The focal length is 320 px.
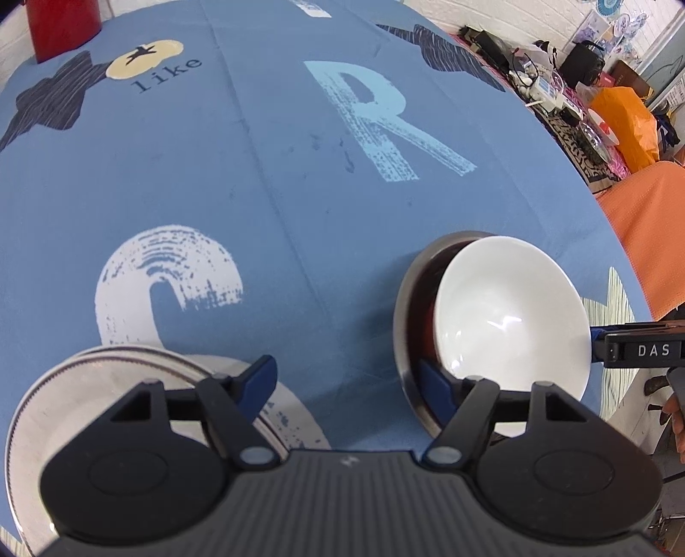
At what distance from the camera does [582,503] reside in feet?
0.121

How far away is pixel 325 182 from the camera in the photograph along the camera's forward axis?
0.236 metres

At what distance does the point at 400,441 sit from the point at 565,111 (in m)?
0.967

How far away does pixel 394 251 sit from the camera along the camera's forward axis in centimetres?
22.8

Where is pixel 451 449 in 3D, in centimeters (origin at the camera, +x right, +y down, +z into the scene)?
(2.1, 3.5, 6.0)

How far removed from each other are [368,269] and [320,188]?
2.87 inches

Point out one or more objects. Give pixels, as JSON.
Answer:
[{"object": "flat steel plate", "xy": [86, 386]}]

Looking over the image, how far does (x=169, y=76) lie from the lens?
248mm

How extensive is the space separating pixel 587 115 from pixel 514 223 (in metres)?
0.873

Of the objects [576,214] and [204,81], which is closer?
[204,81]

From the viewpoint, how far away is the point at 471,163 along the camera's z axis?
29.7cm

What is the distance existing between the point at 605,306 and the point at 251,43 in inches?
20.94

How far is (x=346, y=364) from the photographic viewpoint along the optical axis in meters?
0.188

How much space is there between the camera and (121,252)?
173 millimetres

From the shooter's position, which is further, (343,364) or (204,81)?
(204,81)

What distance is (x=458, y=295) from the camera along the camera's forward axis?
0.548 ft

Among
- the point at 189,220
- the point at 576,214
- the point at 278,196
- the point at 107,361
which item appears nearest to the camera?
the point at 107,361

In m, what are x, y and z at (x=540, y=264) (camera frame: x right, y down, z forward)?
(0.112, -0.012, 0.168)
